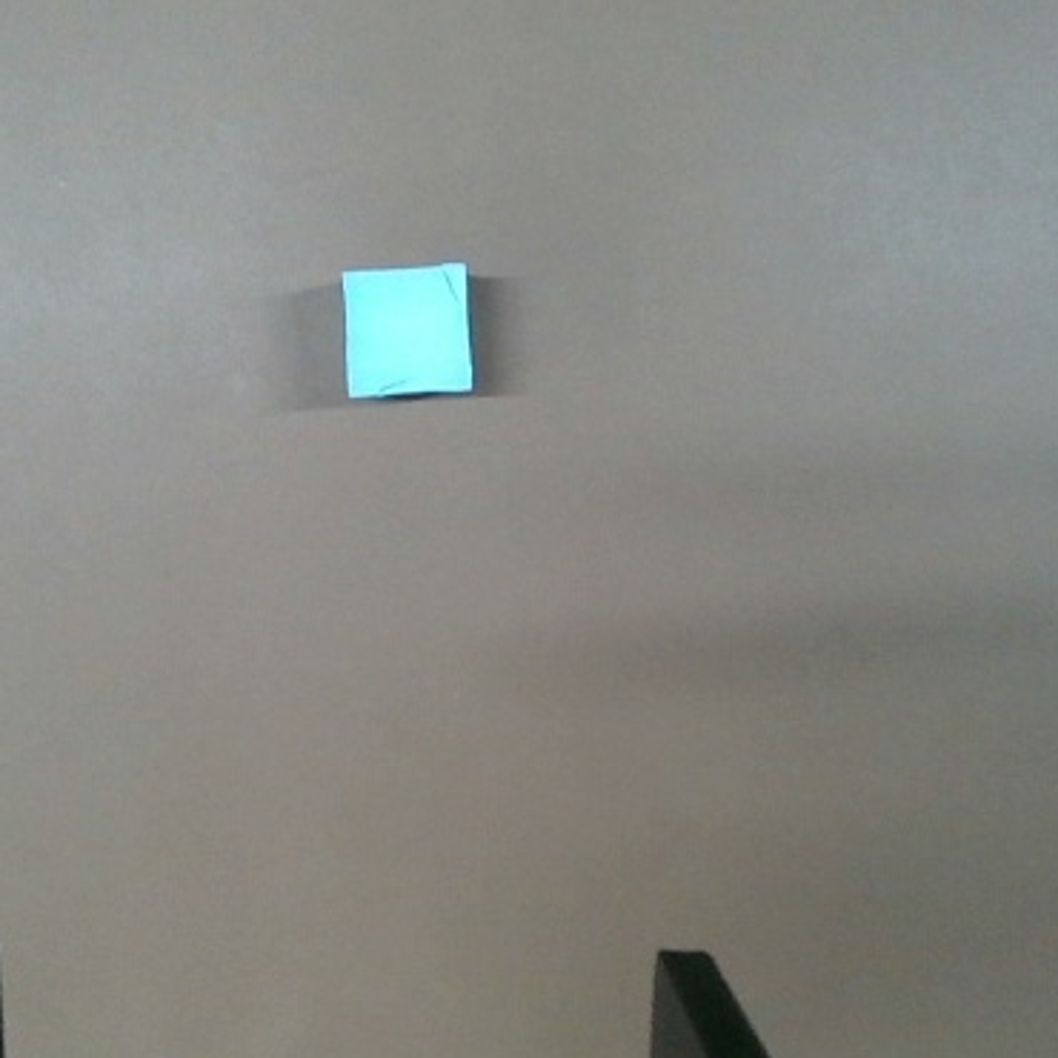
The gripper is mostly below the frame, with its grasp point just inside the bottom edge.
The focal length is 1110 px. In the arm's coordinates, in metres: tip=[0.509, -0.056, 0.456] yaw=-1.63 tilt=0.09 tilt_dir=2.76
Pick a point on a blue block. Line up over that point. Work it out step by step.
Blue block: pixel (404, 313)
Where the gripper would land: (403, 565)
Offset right in the picture ≈ 0.004 m
Offset up in the picture ≈ 0.131 m
Picture right, in the arm's axes = (cos(yaw), sin(yaw)) = (cos(-1.63), sin(-1.63)) = (-0.059, -0.998)
Picture up, in the arm's axes = (-sin(yaw), cos(yaw)) = (0.998, -0.059)
Move = offset right * picture right + offset up * picture up = 0.004 * (-0.059, -0.998) + 0.131 * (0.998, -0.059) = (0.131, -0.012) m
New position = tip + move = (0.509, -0.056) + (0.131, -0.012) = (0.640, -0.068) m
Length of the move = sqrt(0.131^2 + (-0.012)^2) = 0.132 m
Lined up before moving (within 0.02 m)? 0.132 >= 0.02, so no
